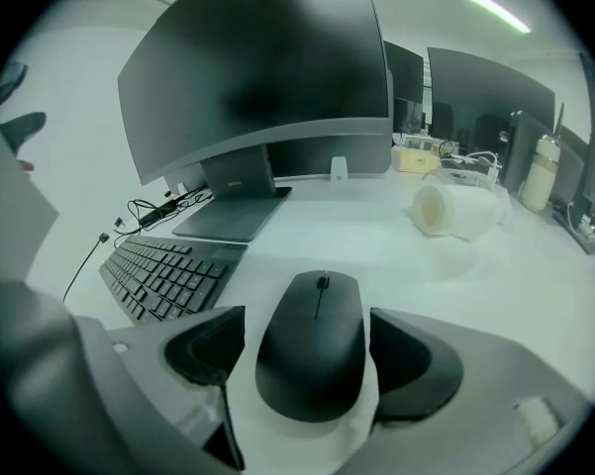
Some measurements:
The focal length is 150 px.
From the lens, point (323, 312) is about 4.0 inches away.
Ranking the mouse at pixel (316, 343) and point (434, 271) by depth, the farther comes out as point (434, 271).
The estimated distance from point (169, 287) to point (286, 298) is 5.1 inches.
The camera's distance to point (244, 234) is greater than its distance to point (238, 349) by 4.3 inches.
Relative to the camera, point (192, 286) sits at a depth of 5.1 inches.
